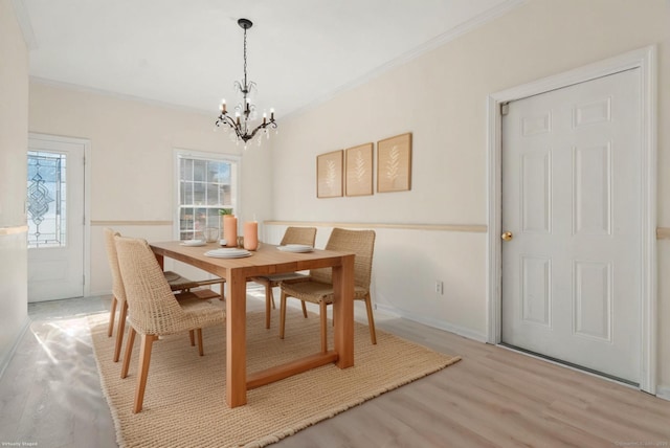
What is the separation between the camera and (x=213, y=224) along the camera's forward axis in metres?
5.32

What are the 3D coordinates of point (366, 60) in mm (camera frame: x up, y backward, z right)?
(1660, -3561, 324)

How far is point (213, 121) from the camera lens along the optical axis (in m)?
5.20

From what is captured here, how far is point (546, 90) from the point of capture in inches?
95.7

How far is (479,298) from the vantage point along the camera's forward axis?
284cm

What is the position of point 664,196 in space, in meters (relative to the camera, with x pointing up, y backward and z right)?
(0.15, -1.94, 1.81)

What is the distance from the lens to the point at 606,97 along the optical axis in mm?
2184

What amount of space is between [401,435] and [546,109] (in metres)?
2.31

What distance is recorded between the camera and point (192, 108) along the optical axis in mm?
4973

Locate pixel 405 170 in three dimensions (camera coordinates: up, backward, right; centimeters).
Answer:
(53, -344, 69)

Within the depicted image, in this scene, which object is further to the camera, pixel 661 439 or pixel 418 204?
pixel 418 204

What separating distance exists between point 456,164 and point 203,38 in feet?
8.14

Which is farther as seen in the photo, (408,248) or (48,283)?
(48,283)

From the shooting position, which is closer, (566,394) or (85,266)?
(566,394)

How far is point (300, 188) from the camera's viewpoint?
16.8 feet

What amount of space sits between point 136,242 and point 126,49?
2.51 meters

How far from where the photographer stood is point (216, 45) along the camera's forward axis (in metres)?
3.23

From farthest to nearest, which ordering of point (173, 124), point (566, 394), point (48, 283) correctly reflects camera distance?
point (173, 124) > point (48, 283) > point (566, 394)

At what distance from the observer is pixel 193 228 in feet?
16.7

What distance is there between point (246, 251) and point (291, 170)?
321cm

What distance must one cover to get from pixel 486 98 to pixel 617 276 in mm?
1556

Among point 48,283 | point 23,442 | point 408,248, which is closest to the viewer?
point 23,442

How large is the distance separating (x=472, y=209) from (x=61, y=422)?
2926 millimetres
